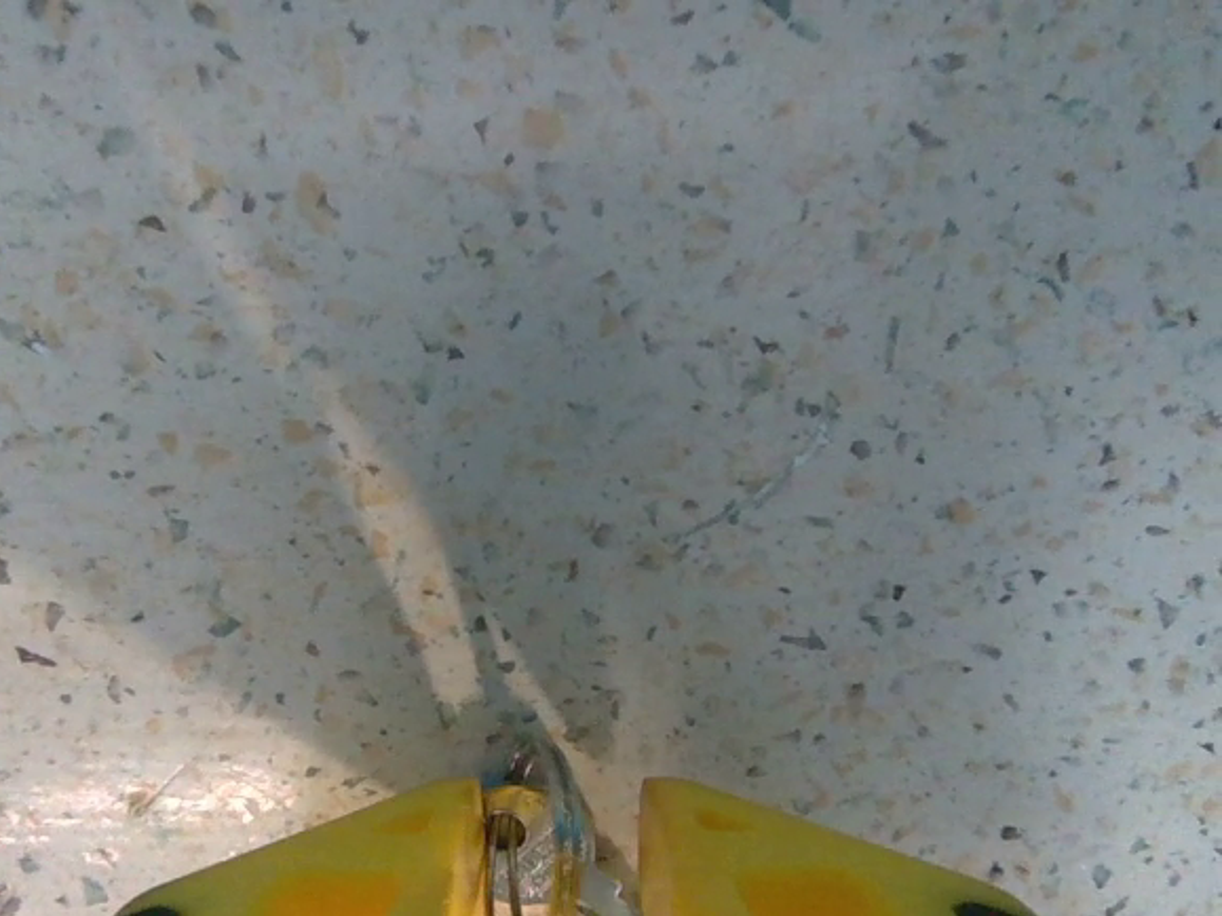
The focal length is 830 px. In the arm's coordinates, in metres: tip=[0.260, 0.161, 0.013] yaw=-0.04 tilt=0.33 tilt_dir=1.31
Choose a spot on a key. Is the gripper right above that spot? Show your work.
Key: at (558, 855)
Spot straight below the gripper: (561, 819)
Offset right in the image ≈ 0.000 m
Offset up in the image ≈ -0.004 m
Image right, in the arm's axes = (cos(yaw), sin(yaw)) = (cos(-0.04), sin(-0.04)) = (0.999, -0.040)
Image up, in the arm's axes = (-sin(yaw), cos(yaw)) = (0.040, 0.999)
Move = offset right × image right + offset up × image up = 0.000 × (0.999, -0.040) + (-0.004) × (0.040, 0.999) = (0.000, -0.004) m
Goal = tip + move = (0.260, 0.161) + (0.000, -0.004) = (0.260, 0.157) m
Distance to move = √(0.000² + (-0.004)²) = 0.004 m
Lined up (within 0.02 m)? 0.004 < 0.02, so yes
